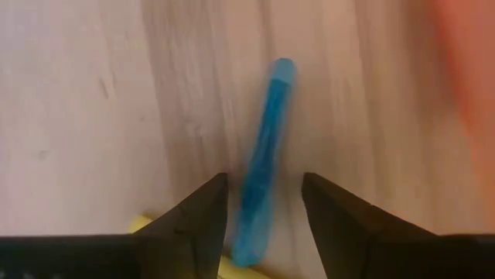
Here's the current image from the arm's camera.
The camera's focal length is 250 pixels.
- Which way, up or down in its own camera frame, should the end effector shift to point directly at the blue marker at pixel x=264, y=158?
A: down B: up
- B
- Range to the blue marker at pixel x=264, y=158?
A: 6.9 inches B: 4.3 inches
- B
